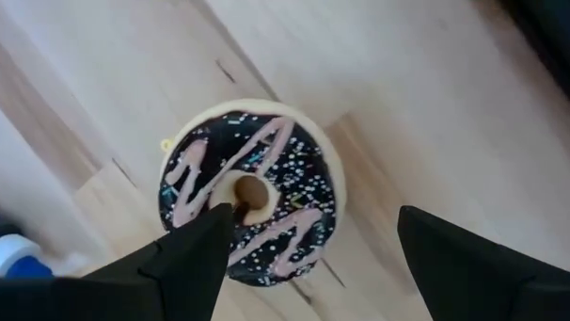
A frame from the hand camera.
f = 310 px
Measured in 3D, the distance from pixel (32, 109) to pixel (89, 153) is 0.042 m.
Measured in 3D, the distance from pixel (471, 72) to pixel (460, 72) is 0.004 m.
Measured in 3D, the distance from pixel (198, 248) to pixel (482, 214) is 0.123 m.
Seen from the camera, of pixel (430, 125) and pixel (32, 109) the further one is pixel (32, 109).
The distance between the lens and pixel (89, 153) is 0.168 m.
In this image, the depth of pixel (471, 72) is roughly 0.125 m.
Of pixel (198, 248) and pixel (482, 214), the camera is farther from pixel (482, 214).
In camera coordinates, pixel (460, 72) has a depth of 0.126 m.
